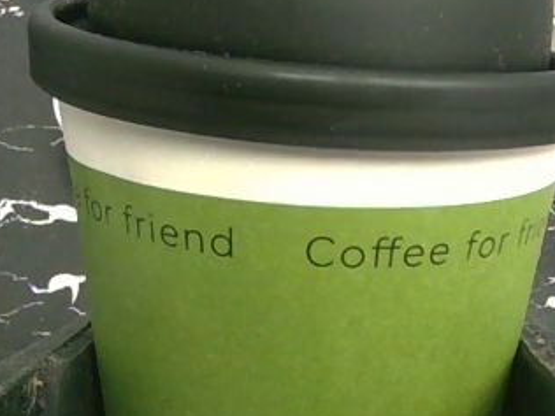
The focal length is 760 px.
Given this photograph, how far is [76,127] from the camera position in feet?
0.338

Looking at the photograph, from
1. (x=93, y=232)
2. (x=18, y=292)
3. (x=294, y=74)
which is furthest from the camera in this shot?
(x=18, y=292)

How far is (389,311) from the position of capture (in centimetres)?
9.6

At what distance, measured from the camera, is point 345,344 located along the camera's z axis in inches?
3.83

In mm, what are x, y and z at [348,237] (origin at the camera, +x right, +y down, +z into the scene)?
(9, 4, 92)

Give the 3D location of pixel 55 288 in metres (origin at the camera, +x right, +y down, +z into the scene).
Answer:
(-0.084, 0.031, 0.298)

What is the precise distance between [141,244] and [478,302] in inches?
1.80

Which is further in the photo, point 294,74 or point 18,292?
point 18,292

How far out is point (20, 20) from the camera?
0.385 meters

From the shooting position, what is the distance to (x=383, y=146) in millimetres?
86

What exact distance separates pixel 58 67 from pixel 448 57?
0.156 feet

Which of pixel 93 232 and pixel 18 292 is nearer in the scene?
pixel 93 232

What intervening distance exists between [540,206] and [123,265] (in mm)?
58

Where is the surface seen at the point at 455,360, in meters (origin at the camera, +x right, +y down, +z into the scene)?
(0.025, 0.021, 0.104)

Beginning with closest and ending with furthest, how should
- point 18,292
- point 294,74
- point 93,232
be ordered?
point 294,74 → point 93,232 → point 18,292

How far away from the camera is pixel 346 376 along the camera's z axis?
0.099m

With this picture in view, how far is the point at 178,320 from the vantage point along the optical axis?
0.102 meters

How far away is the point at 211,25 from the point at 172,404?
0.052 meters

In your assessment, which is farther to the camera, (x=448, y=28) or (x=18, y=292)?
(x=18, y=292)

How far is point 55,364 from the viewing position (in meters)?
0.116

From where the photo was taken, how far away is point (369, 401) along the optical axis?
101mm

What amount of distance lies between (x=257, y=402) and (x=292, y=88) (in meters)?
0.043
